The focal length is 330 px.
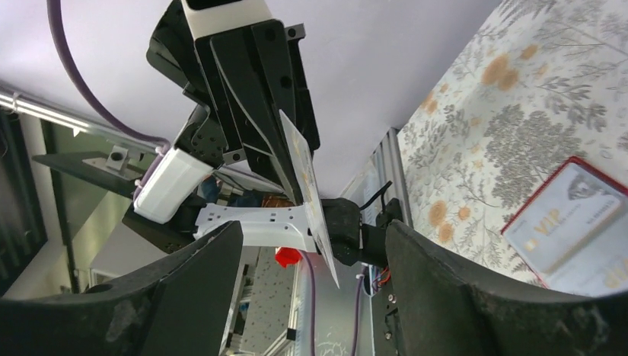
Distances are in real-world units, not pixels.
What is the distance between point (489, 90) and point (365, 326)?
0.420m

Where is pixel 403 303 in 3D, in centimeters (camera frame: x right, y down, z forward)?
(3.1, 4.4, 11.5)

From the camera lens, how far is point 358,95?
2.275ft

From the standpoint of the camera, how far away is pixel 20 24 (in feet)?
2.056

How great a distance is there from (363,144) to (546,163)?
0.467 metres

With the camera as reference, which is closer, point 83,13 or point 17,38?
point 83,13

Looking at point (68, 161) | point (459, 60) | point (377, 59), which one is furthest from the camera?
point (68, 161)

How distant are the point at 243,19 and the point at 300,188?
0.125 m

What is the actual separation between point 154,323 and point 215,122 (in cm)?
29.6

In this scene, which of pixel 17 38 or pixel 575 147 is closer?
pixel 575 147

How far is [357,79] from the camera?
667mm

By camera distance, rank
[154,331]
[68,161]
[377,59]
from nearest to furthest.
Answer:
1. [154,331]
2. [377,59]
3. [68,161]

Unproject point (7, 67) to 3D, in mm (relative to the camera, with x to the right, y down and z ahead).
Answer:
(-645, -233, 692)

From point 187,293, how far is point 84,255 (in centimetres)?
544.2

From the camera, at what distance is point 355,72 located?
656 mm

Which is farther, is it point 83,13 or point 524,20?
point 83,13

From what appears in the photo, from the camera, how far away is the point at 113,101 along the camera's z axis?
71.4 centimetres

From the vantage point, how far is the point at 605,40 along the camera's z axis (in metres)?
0.325

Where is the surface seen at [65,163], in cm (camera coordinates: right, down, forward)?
(-53.4, -3.1, 69.9)

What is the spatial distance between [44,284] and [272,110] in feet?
16.908

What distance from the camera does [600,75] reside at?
317mm

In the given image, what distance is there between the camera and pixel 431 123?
0.584 metres

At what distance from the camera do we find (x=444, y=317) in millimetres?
78
